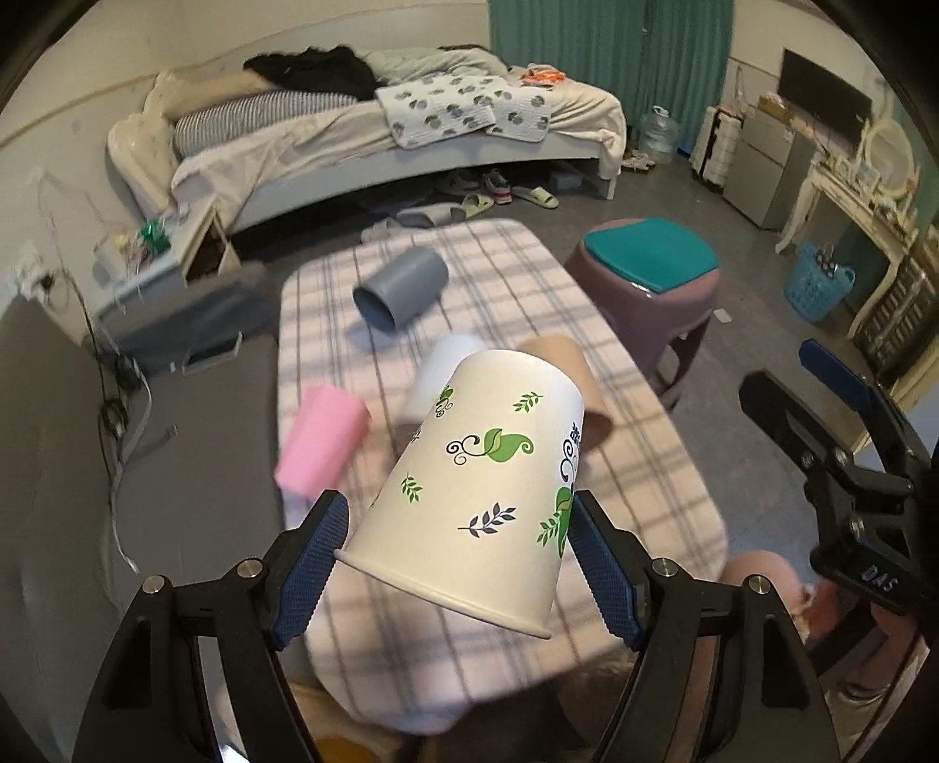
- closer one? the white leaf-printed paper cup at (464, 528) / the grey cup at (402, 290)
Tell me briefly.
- The white leaf-printed paper cup is closest.
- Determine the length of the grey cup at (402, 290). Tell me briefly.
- My estimate is 11.8 centimetres.
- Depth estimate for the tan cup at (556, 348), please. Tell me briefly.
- About 29.6 centimetres.
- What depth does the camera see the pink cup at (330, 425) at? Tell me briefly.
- The depth is 29.0 centimetres.
